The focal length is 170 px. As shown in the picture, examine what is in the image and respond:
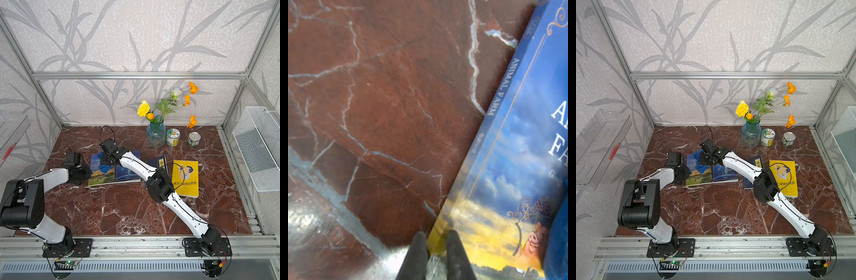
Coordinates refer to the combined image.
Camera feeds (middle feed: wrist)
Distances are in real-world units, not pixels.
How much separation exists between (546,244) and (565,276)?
2.0cm

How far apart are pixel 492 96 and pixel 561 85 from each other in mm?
49

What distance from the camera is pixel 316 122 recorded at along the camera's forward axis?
7.9 centimetres

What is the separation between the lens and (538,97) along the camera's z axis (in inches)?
4.07

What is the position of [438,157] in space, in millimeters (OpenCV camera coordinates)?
(7, 9, 98)

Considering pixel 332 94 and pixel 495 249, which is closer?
pixel 332 94

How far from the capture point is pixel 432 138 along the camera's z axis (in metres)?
0.095

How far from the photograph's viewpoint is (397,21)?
0.084 metres

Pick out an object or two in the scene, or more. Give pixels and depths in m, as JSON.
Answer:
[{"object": "Animal Farm book", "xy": [509, 162], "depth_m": 0.102}]

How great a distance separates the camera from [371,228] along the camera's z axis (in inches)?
3.59

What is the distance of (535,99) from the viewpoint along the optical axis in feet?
0.336

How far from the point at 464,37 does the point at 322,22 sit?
68 mm

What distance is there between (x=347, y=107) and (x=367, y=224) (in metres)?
0.056

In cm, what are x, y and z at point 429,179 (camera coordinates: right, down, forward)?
(0.1, 2.1, 9.7)

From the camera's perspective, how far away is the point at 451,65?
0.094m

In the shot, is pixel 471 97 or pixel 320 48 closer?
pixel 320 48

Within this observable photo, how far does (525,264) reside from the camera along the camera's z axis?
0.375 feet

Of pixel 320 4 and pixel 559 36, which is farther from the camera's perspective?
pixel 559 36
